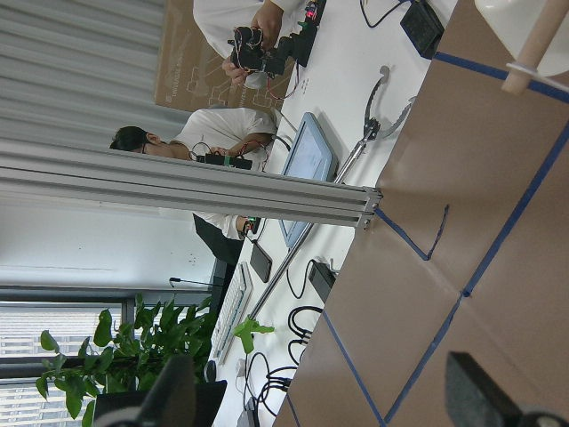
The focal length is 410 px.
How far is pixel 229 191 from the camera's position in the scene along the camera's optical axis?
0.56 meters

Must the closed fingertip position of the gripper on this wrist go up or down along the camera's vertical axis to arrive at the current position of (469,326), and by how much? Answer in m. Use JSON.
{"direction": "down", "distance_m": 0.074}

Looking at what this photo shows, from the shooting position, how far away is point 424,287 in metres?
0.55

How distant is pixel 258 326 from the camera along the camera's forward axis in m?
1.14

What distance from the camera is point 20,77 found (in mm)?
2920

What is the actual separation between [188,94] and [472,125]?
8.693 ft

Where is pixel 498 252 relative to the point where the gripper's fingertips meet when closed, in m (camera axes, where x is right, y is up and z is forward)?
(0.223, 0.015, 0.297)

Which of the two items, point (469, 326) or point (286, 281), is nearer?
point (469, 326)

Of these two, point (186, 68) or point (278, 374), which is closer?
point (278, 374)

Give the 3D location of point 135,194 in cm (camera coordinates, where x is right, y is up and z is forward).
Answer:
(-19.0, 2.4, 52.0)

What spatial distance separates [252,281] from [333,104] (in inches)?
25.18

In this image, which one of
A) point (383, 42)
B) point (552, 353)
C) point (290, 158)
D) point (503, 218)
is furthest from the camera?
point (290, 158)

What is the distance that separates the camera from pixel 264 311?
1.24m

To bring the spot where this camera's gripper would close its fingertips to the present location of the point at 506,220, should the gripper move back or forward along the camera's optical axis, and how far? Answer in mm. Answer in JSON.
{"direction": "forward", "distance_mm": 292}

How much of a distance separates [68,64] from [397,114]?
2.97 meters

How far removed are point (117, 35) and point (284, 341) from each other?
2.75 meters

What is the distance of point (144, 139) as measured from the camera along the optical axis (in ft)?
4.81

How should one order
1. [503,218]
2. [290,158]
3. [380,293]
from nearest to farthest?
[503,218] < [380,293] < [290,158]

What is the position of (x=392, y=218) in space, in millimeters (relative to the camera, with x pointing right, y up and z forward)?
(160, -7, 625)

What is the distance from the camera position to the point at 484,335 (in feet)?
1.52

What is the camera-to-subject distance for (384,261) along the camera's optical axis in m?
0.63

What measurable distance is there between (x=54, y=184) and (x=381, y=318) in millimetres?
482

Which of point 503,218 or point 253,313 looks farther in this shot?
point 253,313

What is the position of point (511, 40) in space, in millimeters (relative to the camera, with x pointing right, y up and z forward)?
(171, 131, 312)

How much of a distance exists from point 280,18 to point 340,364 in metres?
1.04

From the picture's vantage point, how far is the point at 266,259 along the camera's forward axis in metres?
1.24

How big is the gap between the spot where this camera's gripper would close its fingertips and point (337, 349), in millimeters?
603
